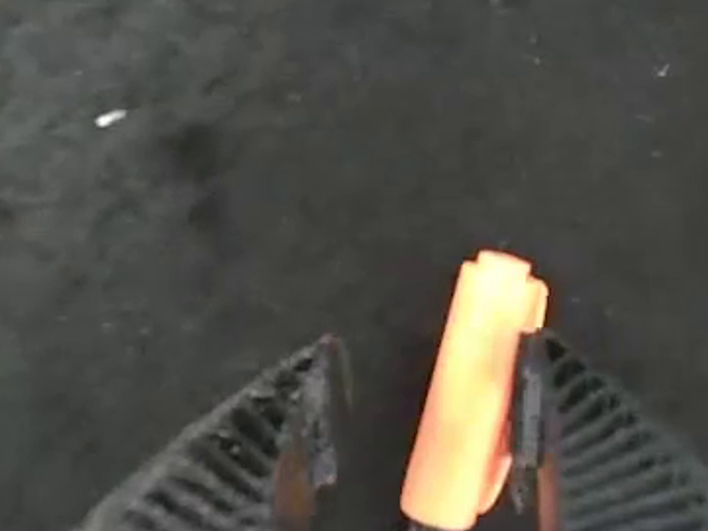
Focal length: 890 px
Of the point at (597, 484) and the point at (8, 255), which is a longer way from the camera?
Probably the point at (8, 255).
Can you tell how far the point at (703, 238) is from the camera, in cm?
That's 14.1 centimeters.
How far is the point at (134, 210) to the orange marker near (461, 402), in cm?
Somewhere around 5.9 centimeters.
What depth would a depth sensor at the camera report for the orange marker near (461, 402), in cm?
That's 13.4 centimeters.
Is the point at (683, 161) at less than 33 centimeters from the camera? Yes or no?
Yes.
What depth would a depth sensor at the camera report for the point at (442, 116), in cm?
Roughly 14.1 centimeters from the viewpoint.
